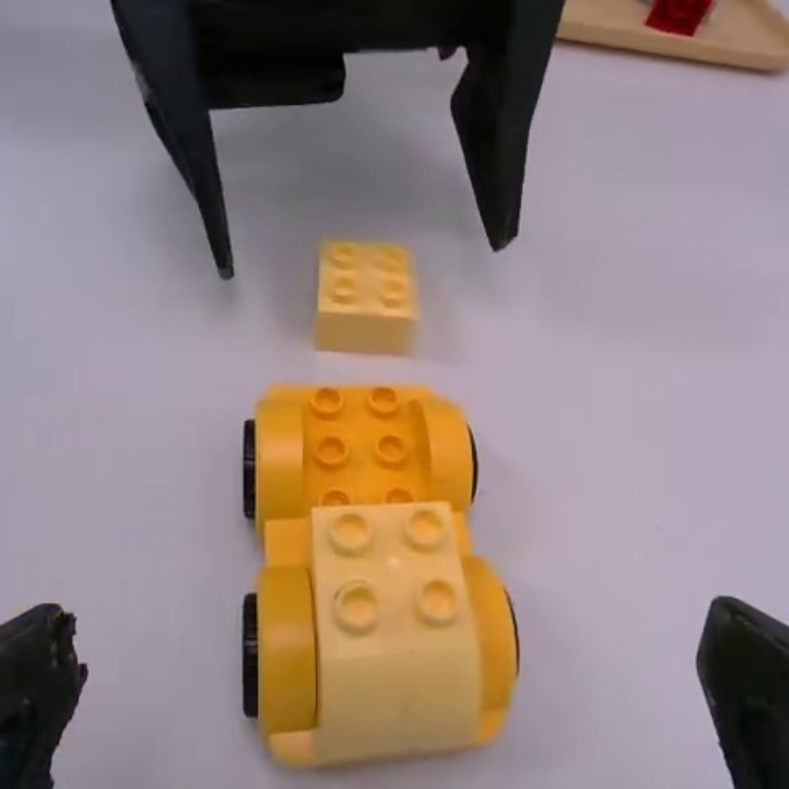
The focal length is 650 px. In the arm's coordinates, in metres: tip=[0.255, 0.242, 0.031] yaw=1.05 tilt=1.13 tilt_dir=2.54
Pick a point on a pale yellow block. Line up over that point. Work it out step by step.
Pale yellow block: pixel (398, 645)
Where the gripper would land: (355, 703)
Gap right in the image ≈ 0.008 m
Gap up in the image ≈ 0.010 m
Image right, in the arm's axes = (cos(yaw), sin(yaw)) = (cos(1.05), sin(1.05)) = (0.498, 0.867)
Image up, in the arm's axes = (-sin(yaw), cos(yaw)) = (-0.867, 0.498)
Move = gap right · image right + gap up · image up = 0.008 · (0.498, 0.867) + 0.010 · (-0.867, 0.498) = (-0.005, 0.012) m
New position = tip + move = (0.255, 0.242) + (-0.005, 0.012) = (0.250, 0.254) m
Length of the move = √((-0.005)² + 0.012²) = 0.013 m
Lined up before moving (within 0.02 m)? 0.013 < 0.02, so yes
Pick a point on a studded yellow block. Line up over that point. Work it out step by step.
Studded yellow block: pixel (369, 283)
Where the gripper would land: (355, 703)
Gap right in the image ≈ 0.002 m
Gap up in the image ≈ 0.134 m
Image right, in the arm's axes = (cos(yaw), sin(yaw)) = (cos(1.05), sin(1.05)) = (0.498, 0.867)
Image up, in the arm's axes = (-sin(yaw), cos(yaw)) = (-0.867, 0.498)
Move = gap right · image right + gap up · image up = 0.002 · (0.498, 0.867) + 0.134 · (-0.867, 0.498) = (-0.115, 0.068) m
New position = tip + move = (0.255, 0.242) + (-0.115, 0.068) = (0.140, 0.310) m
Length of the move = √((-0.115)² + 0.068²) = 0.134 m
Lined up before moving (within 0.02 m)? 0.134 ≥ 0.02, so no
